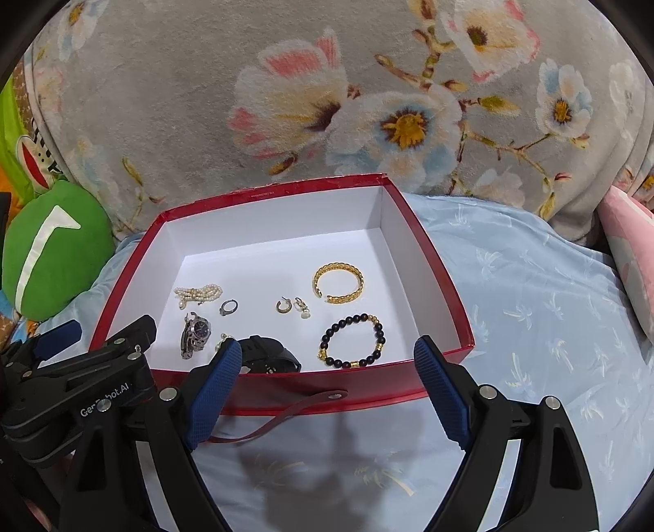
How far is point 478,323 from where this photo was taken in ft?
0.865

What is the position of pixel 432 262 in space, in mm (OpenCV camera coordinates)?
(91, -11, 209)

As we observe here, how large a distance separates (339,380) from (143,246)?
0.292 meters

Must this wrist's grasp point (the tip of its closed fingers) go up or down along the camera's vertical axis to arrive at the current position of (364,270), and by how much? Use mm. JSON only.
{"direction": "up", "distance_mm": 42}

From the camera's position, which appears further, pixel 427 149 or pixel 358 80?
pixel 427 149

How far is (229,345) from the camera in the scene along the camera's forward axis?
100 millimetres

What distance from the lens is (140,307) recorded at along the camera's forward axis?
24.5 centimetres

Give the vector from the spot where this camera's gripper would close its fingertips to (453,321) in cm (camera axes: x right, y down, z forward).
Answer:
(9.3, -0.1, 4.5)

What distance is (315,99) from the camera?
283 millimetres

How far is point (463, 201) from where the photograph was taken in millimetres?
392

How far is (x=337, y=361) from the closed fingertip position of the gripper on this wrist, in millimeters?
113

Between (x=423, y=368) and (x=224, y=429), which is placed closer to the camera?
(x=423, y=368)

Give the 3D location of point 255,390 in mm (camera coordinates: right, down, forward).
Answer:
(-50, 79, 157)

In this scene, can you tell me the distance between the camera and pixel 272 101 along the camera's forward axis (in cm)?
28.0

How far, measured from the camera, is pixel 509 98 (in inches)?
9.50

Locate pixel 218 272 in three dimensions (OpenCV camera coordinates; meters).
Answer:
(-0.155, -0.004, 0.335)

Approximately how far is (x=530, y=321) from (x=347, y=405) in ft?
0.855

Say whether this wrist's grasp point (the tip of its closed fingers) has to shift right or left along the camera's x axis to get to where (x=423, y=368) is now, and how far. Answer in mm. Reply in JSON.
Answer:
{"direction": "right", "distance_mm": 39}

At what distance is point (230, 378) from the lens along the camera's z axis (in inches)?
3.74

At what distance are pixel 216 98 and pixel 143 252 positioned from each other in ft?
0.761

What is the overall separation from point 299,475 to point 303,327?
0.152m

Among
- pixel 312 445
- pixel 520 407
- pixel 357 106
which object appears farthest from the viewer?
pixel 357 106

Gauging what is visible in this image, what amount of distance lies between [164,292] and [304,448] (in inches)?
10.70

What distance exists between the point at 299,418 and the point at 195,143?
0.402 metres

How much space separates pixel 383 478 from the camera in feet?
0.503

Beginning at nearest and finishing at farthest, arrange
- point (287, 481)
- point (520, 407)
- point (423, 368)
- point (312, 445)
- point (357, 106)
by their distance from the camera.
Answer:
point (520, 407), point (423, 368), point (287, 481), point (312, 445), point (357, 106)

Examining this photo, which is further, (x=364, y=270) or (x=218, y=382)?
(x=364, y=270)
